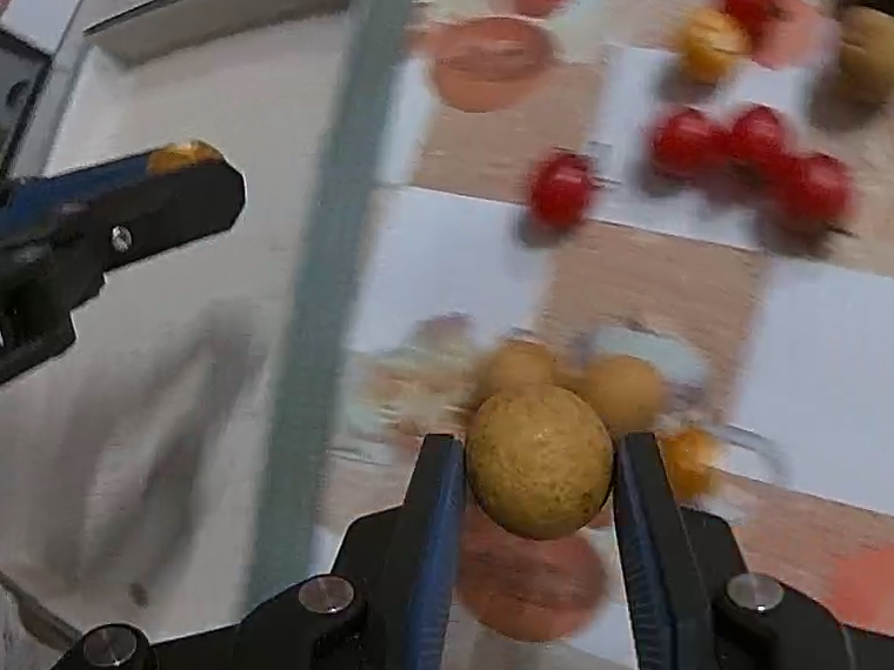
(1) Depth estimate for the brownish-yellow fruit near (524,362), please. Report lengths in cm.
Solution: 19.7 centimeters
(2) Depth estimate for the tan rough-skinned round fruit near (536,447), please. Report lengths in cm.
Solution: 11.2 centimeters
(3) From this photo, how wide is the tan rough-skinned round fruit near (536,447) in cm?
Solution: 2.3 centimeters
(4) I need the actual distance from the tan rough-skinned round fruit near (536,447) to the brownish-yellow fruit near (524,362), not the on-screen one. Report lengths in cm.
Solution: 8.5 centimeters
